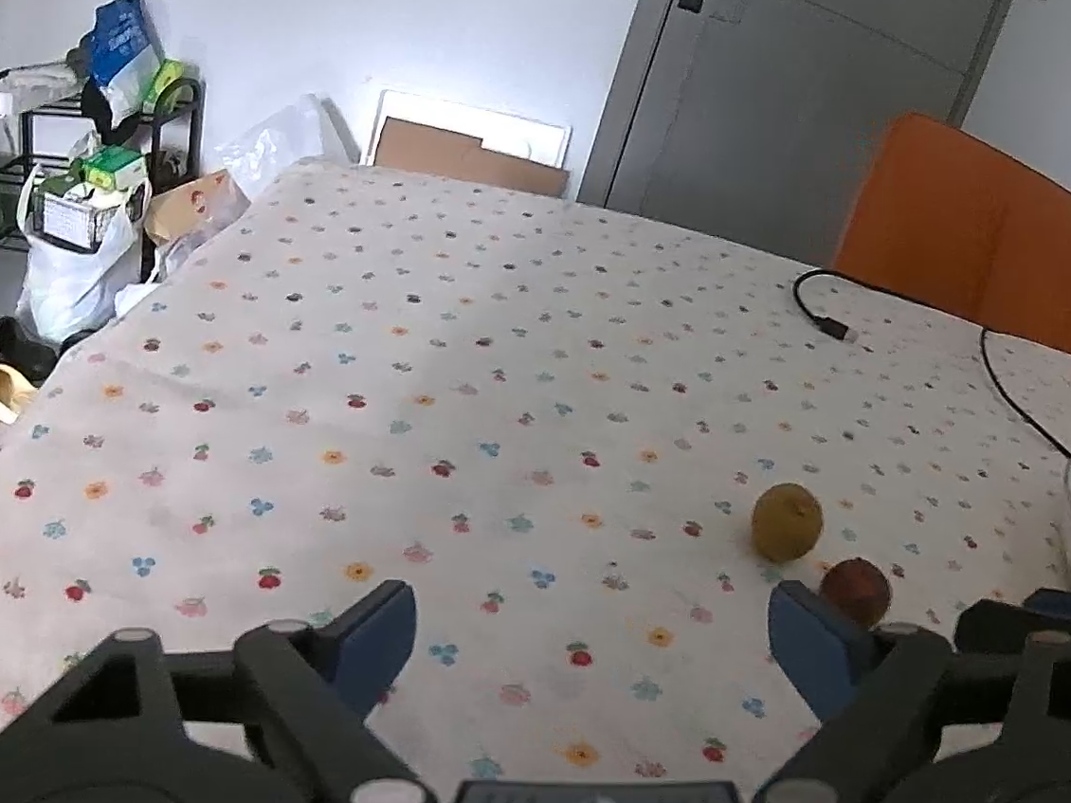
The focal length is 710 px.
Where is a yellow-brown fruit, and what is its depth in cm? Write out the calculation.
Location: (789, 517)
Opposite edges: (787, 483), (787, 561)
Span in pixels = 561 − 483 = 78 px
Real span ≈ 2.7 cm
Depth = focal length × real span ÷ span in pixels = 710 × 2.7 ÷ 78 = 24.6 cm
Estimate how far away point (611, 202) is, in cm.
168.2
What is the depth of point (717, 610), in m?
0.221
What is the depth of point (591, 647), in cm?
19.5
